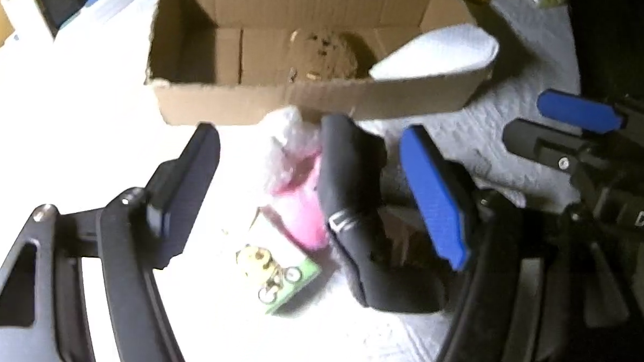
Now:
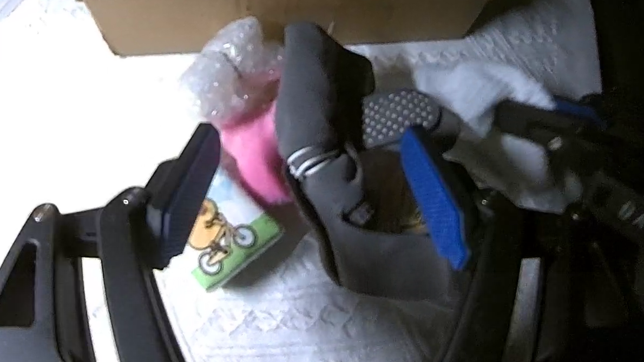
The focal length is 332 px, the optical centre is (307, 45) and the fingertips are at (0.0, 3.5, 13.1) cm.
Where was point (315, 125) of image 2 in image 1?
[349, 193]
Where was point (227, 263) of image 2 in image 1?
[280, 294]
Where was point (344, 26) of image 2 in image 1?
[363, 110]
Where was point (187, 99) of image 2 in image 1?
[247, 173]
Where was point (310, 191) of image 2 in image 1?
[346, 241]
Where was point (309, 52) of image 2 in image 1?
[342, 138]
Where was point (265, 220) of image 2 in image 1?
[308, 262]
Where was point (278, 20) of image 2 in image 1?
[313, 106]
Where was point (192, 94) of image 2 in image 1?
[251, 170]
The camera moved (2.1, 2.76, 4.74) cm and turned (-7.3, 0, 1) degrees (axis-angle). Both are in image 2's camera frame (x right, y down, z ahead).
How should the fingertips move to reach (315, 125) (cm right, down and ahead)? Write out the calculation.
Same point in image 1: (349, 193)
Lens distortion: too large to triangulate
Estimated depth ≈ 12.3 cm
Right of the camera = (x - centre x) × depth / focal length = (315 - 307) × 12.3 / 332 = 0.3 cm
Down from the camera = (y - centre y) × depth / focal length = (125 - 45) × 12.3 / 332 = 3.0 cm
Offset = (right, down, depth) - fingertips = (0.3, 3.0, 12.3) - (0.0, 3.5, 13.1) = (0.3, -0.5, -0.8) cm
Would closing now pinch that exact spot? yes
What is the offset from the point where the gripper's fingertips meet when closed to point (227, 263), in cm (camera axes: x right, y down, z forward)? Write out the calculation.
Same point in image 1: (280, 294)
Lens distortion: too large to triangulate
Estimated depth ≈ 11.4 cm
Right of the camera ≈ -3.3 cm
Down from the camera ≈ 9.1 cm
Offset = (right, down, depth) - fingertips = (-3.3, 9.1, 11.4) - (0.0, 3.5, 13.1) = (-3.3, 5.6, -1.7) cm
Would closing now pinch that exact spot? no
